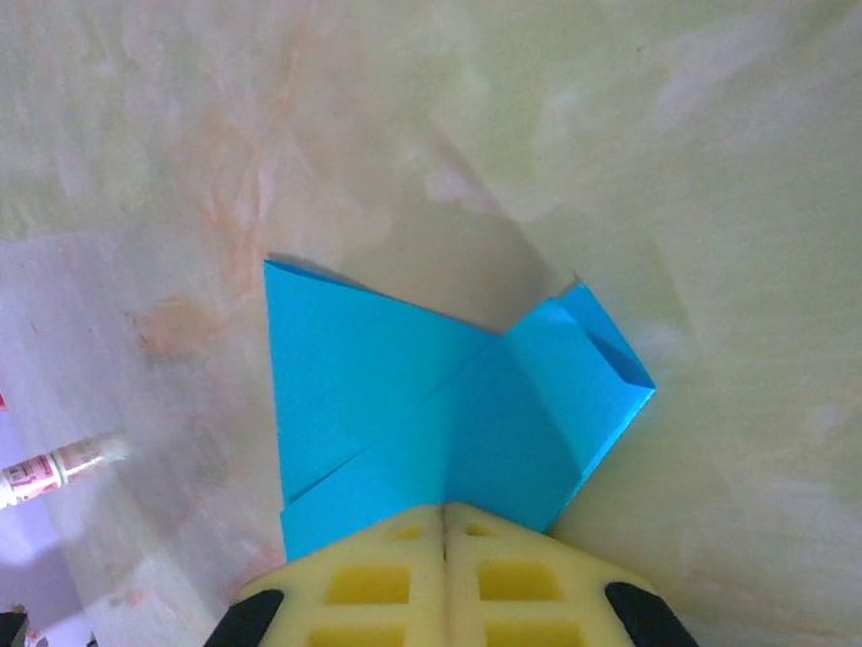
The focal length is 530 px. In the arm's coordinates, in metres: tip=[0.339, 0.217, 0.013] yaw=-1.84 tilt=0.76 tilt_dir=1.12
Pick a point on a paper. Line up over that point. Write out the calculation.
Paper: pixel (408, 407)
Going straight down, the gripper lands at: (454, 522)
Gap right in the picture ~ -0.008 m
Gap up in the picture ~ 0.022 m
Picture right, in the arm's axes = (cos(yaw), sin(yaw)) = (cos(-1.84), sin(-1.84)) = (-0.266, -0.964)
Picture up, in the arm's axes = (-sin(yaw), cos(yaw)) = (0.964, -0.266)
Move = gap right * picture right + gap up * picture up = -0.008 * (-0.266, -0.964) + 0.022 * (0.964, -0.266) = (0.023, 0.002) m
Target = tip + move = (0.339, 0.217) + (0.023, 0.002) = (0.362, 0.219) m
Distance to move = sqrt(0.023**2 + 0.002**2) = 0.023 m
Lined up to begin with (within 0.02 m)? 0.023 >= 0.02, so no
